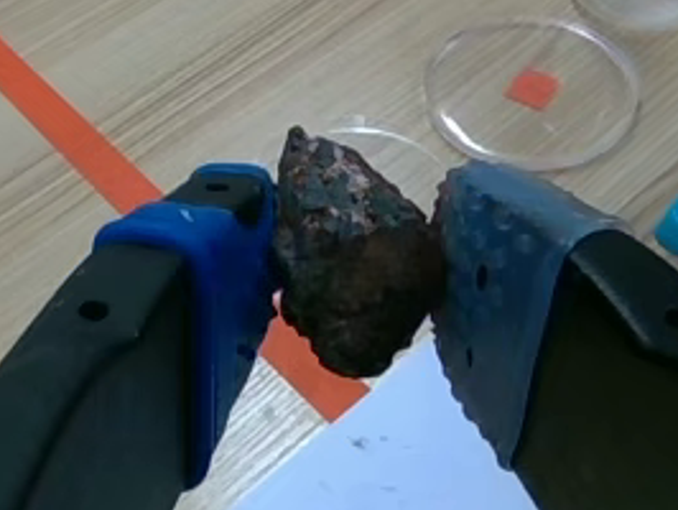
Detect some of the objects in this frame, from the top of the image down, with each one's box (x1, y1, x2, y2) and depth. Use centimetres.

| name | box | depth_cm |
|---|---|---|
| clear petri dish | [426, 20, 640, 171] | 44.3 |
| clear petri dish | [324, 115, 449, 209] | 42.6 |

